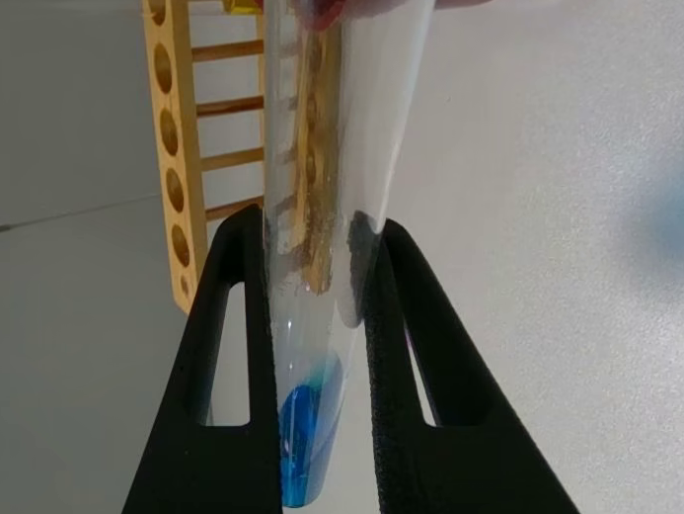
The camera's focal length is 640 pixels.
Prompt: Work out which of the spot at pixel (37, 484) and the spot at pixel (582, 71) is closer to the camera.
Response: the spot at pixel (582, 71)

Prompt: how far the spot at pixel (582, 71) from the spot at pixel (423, 237)
I need it in cm.
Response: ~10.8 centimetres

Prompt: How much deeper does the spot at pixel (101, 361) sit in the image than the spot at pixel (423, 237)? I need it in cm.
Response: ~26.6 centimetres

Prompt: Which is further off, the spot at pixel (495, 158) or the spot at pixel (148, 477)?
Response: the spot at pixel (495, 158)

Prompt: how far away is the spot at pixel (53, 48) from the camera in this shot
I need it in cm.
Response: ~45.1 centimetres

